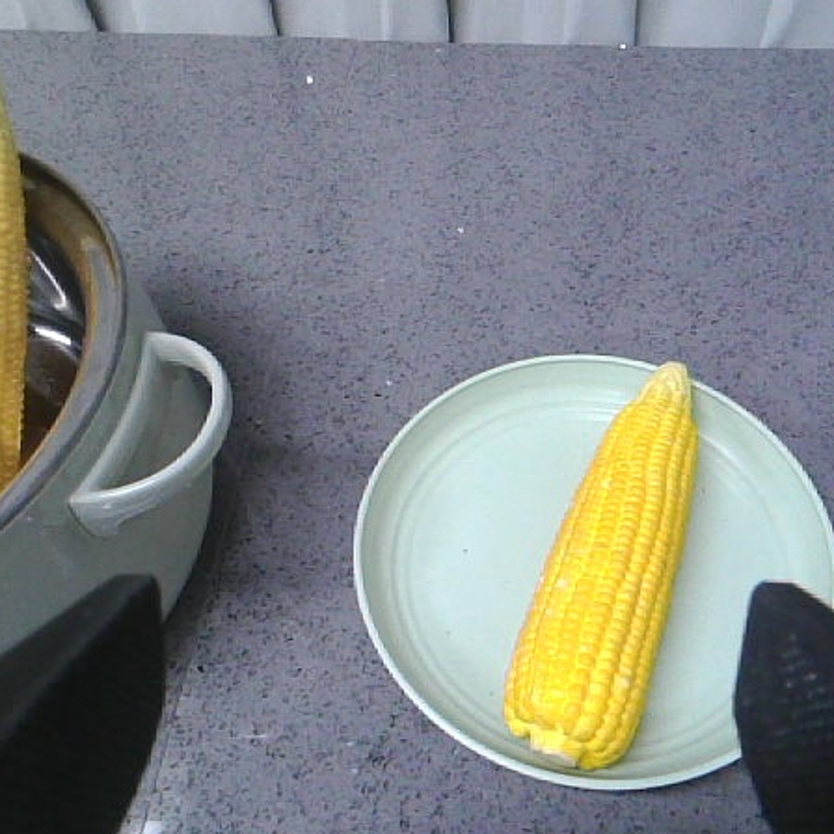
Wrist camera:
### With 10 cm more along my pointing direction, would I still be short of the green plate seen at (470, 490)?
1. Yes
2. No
1

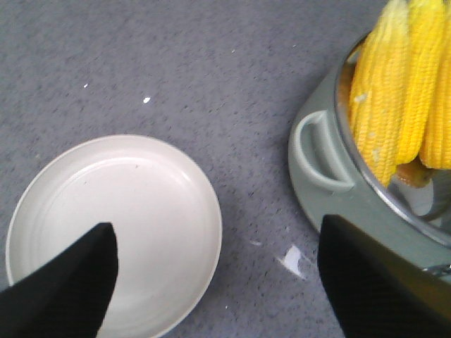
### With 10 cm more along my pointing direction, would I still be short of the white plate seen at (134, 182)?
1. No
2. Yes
2

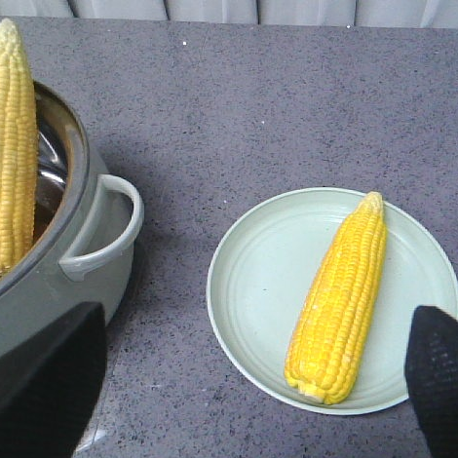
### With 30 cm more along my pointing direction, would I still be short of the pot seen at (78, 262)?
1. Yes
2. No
2

